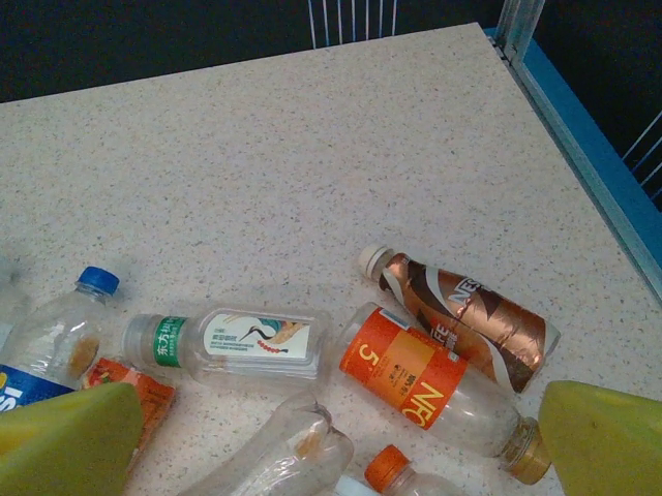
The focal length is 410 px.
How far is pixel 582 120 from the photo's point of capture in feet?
1.562

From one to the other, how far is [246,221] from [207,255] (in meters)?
0.052

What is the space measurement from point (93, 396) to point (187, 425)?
0.271 metres

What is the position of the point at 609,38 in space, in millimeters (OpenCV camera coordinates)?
(294, -227, 425)

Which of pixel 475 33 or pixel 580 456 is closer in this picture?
pixel 580 456

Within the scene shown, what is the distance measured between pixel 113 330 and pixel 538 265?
393mm

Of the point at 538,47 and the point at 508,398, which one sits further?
the point at 538,47

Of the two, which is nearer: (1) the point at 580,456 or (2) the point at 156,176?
(1) the point at 580,456

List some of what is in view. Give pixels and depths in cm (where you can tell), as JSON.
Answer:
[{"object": "orange-labelled bottle", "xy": [434, 382], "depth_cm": 27.0}, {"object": "blue rail", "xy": [579, 134], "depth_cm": 47.4}, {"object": "brown-wrapped bottle", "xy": [465, 315], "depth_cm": 29.4}, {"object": "green band", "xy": [170, 342]}]

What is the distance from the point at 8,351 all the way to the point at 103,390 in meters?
0.299

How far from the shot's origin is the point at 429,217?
404 millimetres

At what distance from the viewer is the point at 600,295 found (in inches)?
13.86

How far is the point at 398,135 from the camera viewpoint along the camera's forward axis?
462 millimetres

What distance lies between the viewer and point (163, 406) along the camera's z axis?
299mm

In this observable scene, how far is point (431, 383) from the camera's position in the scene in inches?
10.61

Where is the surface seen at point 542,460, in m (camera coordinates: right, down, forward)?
(0.134, 0.133, 0.256)

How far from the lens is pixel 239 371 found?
285mm

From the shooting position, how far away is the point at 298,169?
17.54 inches
